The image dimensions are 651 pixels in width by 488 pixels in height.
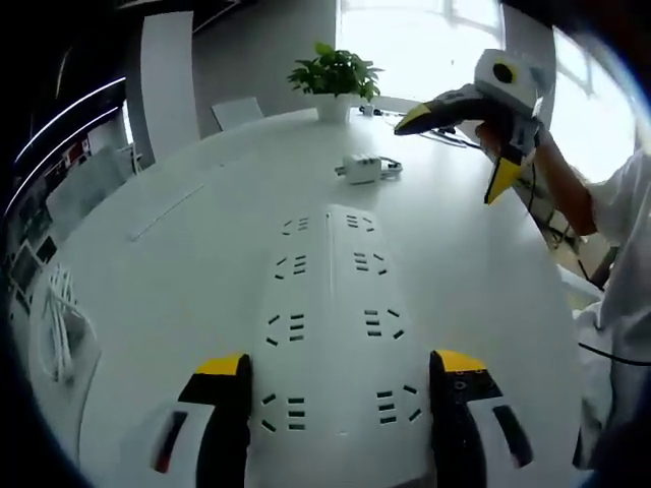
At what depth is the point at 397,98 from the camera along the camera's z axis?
5.362 feet

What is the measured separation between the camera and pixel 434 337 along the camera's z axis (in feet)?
0.429

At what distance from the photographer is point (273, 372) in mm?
91

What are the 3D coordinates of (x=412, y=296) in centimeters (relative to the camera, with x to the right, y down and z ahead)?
(5.9, 3.1, 15.6)

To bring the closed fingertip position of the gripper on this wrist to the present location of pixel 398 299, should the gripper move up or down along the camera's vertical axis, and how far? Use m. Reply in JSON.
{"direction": "up", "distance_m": 0.024}

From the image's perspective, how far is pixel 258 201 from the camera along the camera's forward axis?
10.35 inches

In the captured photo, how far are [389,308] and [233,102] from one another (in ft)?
5.073

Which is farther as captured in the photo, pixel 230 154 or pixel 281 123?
pixel 281 123

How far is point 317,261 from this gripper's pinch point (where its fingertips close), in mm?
51

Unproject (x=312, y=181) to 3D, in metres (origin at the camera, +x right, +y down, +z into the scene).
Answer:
(-0.033, -0.110, 0.301)

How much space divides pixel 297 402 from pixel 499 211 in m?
0.357

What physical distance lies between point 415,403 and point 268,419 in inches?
2.71

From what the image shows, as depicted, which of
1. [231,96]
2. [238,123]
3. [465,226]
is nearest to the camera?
[465,226]

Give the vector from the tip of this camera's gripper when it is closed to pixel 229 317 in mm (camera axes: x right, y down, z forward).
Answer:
(-77, -5, 18)

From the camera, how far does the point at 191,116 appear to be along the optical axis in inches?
67.85

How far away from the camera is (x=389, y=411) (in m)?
0.077

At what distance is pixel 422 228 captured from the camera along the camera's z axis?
0.220 m

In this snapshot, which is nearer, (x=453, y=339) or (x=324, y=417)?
(x=324, y=417)

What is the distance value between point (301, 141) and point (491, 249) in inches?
19.22

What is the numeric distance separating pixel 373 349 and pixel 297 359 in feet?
0.126

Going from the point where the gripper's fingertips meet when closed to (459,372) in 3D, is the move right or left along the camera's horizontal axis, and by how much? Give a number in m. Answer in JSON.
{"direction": "right", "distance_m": 0.059}

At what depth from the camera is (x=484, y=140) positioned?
0.185 metres

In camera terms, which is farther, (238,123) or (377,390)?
(238,123)

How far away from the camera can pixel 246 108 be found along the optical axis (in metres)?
1.113

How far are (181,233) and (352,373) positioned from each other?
0.254m

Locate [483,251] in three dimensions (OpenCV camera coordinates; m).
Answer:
(0.161, -0.005, 0.194)

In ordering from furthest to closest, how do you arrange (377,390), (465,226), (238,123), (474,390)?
(238,123) → (465,226) → (377,390) → (474,390)
